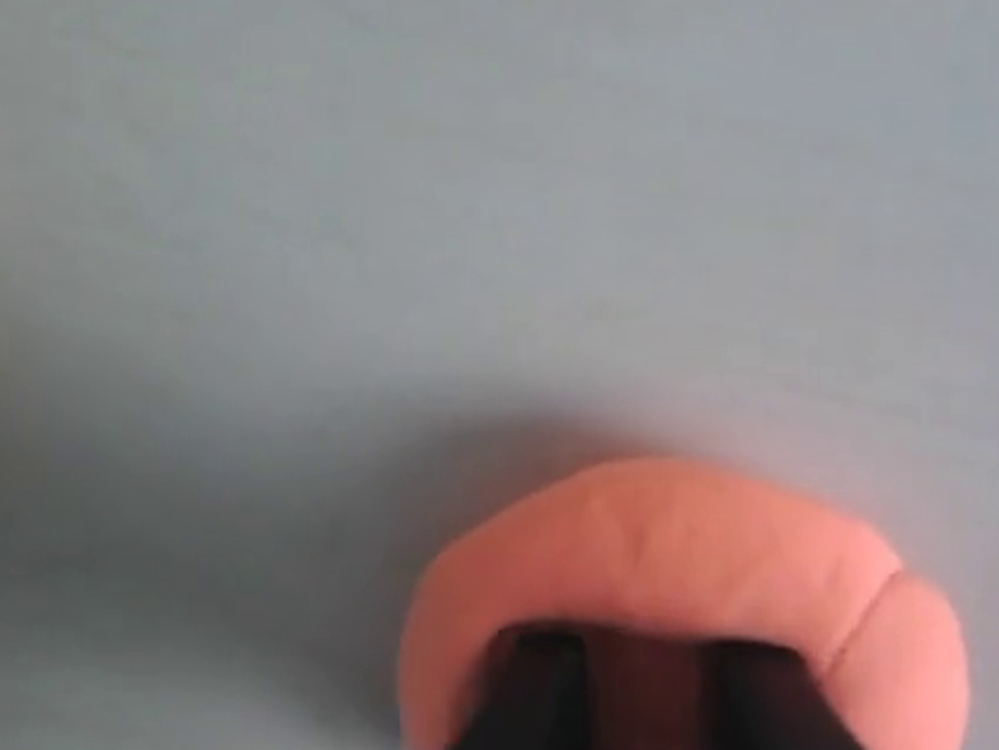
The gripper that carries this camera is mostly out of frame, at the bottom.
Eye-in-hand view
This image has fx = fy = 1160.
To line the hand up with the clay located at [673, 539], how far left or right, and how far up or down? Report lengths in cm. Right by 0.1 cm, then up by 2.1 cm.
